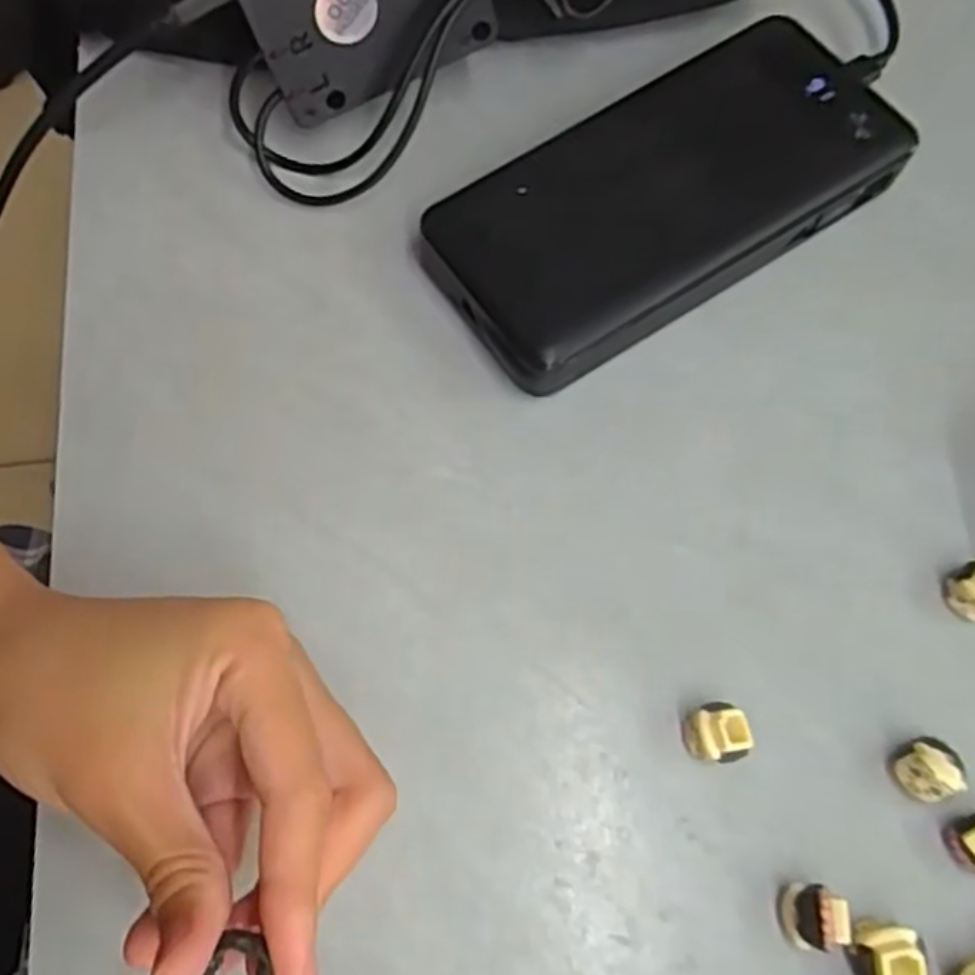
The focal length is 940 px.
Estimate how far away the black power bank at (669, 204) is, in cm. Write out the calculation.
Edge pixels: (455, 306), (858, 64)
Physical size ≈ 16.0 cm
Apparent size = √((858 − 455)² + (306 − 64)²) = 470 px
Distance = focal length × physical size ÷ apparent size = 940 × 16.0 ÷ 470 = 32.0 cm
